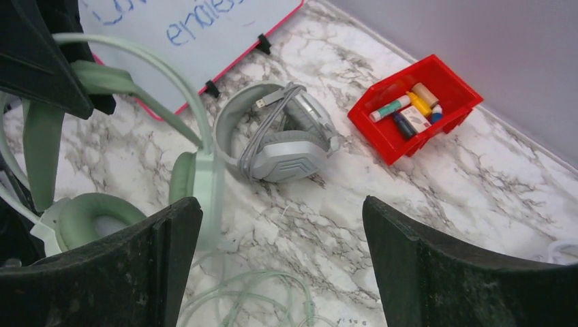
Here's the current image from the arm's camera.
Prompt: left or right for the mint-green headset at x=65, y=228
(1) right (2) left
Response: (2) left

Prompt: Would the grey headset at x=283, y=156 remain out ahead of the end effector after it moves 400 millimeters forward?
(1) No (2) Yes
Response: (1) No

